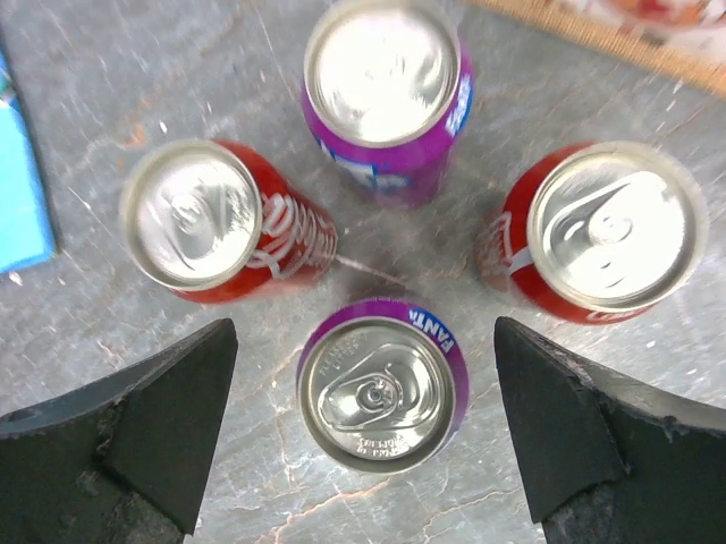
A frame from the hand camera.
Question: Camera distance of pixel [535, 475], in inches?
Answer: 4.4 inches from the camera.

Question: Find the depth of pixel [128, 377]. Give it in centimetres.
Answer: Roughly 9.6 centimetres from the viewpoint.

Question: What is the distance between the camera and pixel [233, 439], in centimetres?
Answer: Around 27.3 centimetres.

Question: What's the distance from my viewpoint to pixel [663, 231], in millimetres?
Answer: It's 141 millimetres away.

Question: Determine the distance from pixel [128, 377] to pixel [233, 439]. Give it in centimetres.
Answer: They're about 19.7 centimetres apart.

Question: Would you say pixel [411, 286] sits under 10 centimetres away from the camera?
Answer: Nope.

